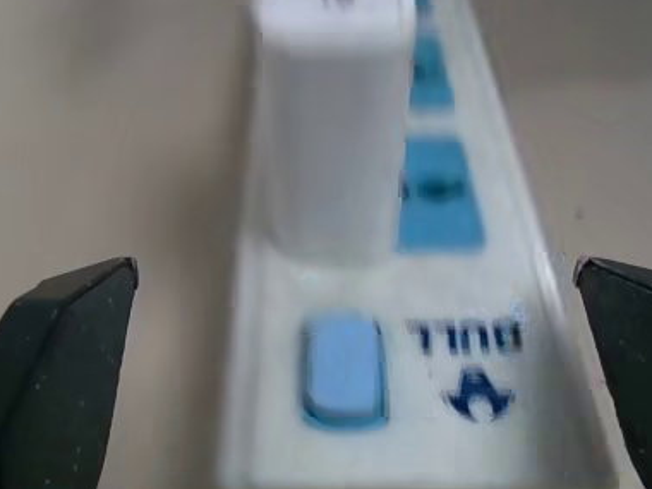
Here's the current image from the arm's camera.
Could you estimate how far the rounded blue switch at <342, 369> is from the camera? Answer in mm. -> 111 mm
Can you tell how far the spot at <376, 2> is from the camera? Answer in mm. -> 95 mm
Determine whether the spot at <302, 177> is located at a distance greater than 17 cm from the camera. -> No
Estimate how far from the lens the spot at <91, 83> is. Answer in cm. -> 21.7 cm
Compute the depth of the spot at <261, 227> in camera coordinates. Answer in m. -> 0.135 m
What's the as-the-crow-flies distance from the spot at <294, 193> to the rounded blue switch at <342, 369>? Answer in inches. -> 1.2 in
